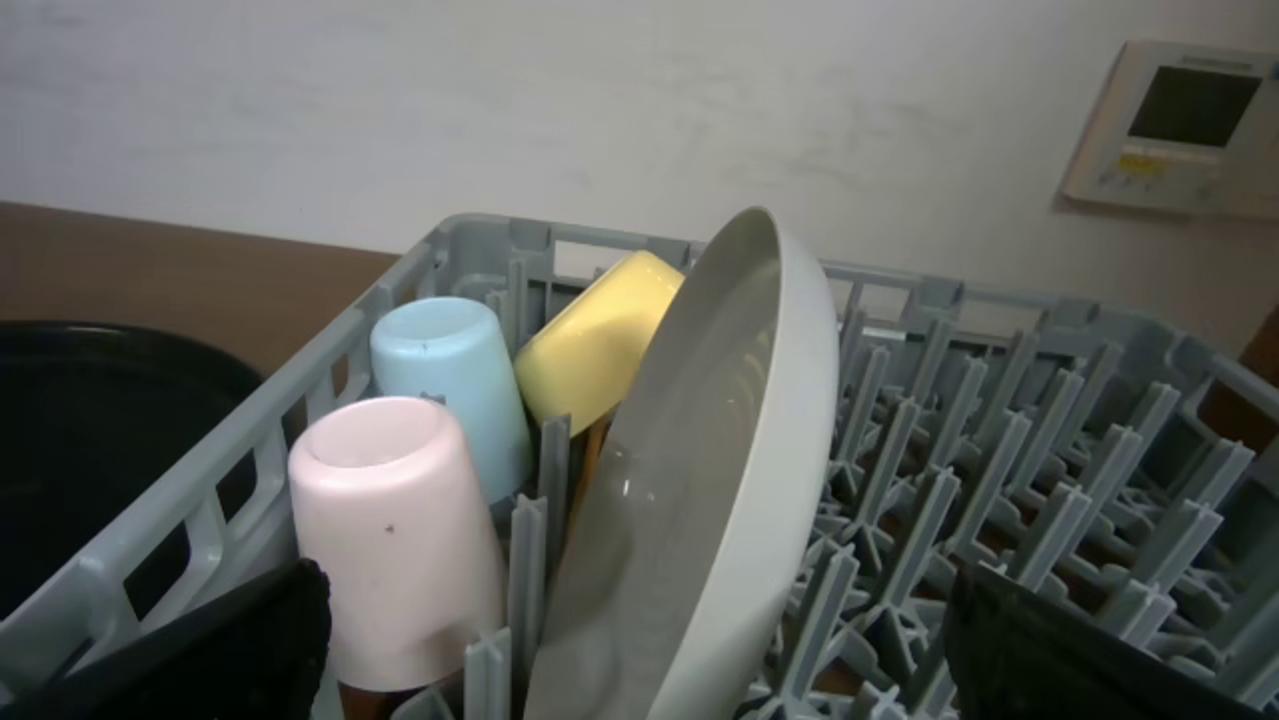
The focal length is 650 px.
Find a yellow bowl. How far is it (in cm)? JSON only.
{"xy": [580, 359], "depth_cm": 31.3}
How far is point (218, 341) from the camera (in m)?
0.474
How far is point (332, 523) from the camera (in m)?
0.212
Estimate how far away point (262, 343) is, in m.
0.480
